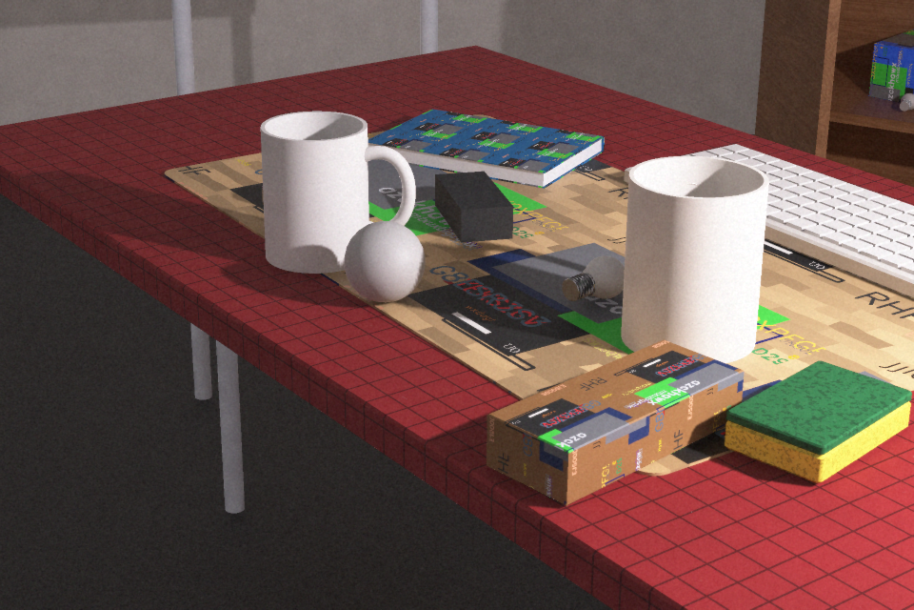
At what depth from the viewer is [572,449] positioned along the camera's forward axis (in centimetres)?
87.4

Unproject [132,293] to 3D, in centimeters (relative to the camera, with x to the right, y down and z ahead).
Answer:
(-61.3, -2.2, 309.0)

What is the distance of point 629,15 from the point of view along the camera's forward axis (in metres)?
3.884

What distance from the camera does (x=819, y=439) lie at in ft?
2.973

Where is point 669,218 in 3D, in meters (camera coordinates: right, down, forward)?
(0.133, -0.054, 1.021)

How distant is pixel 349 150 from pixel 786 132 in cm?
112.1

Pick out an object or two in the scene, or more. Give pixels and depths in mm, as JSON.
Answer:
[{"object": "sponge", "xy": [817, 420], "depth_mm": 928}, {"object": "box", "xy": [612, 420], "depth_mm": 906}]

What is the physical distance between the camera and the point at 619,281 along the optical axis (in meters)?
1.143

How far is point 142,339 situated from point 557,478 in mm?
2097

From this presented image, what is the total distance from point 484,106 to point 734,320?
632 mm

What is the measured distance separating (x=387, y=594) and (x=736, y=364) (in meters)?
1.164

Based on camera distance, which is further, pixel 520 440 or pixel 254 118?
pixel 254 118

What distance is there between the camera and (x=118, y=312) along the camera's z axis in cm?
300.4

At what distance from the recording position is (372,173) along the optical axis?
141.7cm

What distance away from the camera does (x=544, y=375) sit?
40.91 inches

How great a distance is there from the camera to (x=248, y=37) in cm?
366.9

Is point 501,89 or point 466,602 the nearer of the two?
point 501,89

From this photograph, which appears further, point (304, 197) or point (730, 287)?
point (304, 197)
